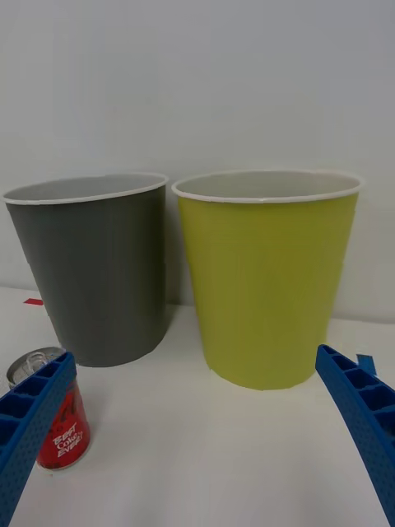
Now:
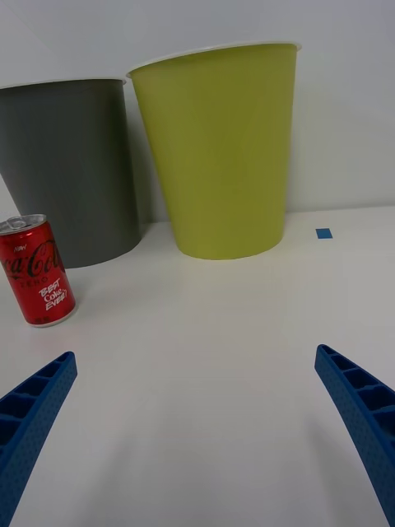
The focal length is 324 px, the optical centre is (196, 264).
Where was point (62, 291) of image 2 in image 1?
[77, 435]
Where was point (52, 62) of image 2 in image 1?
[95, 141]
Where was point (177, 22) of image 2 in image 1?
[230, 120]
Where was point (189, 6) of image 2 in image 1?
[245, 107]
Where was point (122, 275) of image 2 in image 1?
[142, 391]
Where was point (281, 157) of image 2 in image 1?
[331, 294]
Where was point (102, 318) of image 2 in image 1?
[117, 467]
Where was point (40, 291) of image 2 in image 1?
[54, 440]
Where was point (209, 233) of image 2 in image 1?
[241, 362]
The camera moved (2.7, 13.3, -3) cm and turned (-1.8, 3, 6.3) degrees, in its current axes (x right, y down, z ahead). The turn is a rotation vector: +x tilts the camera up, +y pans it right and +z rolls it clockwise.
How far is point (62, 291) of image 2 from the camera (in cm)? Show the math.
Same point in image 1: (77, 435)
Lens distortion: small
Corrected for the turn = (77, 435) rotated by (1.8, -3, -6.3) degrees = (79, 438)
Disparity in y = 438 - 291 = 147 px
Pixels from centre = 438 - 264 = 174 px
Depth = (focal length * move down - pixels from centre * move ahead) / disparity = (324 * 13.3 - 174 * (-3)) / 147 = (4309.2 - (-522)) / 147 = 4831.2 / 147 = 32.9 cm
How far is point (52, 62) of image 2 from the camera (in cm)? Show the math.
Same point in image 1: (95, 141)
Lens distortion: small
Corrected for the turn = (95, 141) rotated by (1.8, -3, -6.3) degrees = (61, 140)
Disparity in y = 140 - 62 = 78 px
Pixels from centre = 140 - 264 = -124 px
Depth = (focal length * move down - pixels from centre * move ahead) / disparity = (324 * 13.3 - (-124) * (-3)) / 78 = (4309.2 - 372) / 78 = 3937.2 / 78 = 50.5 cm
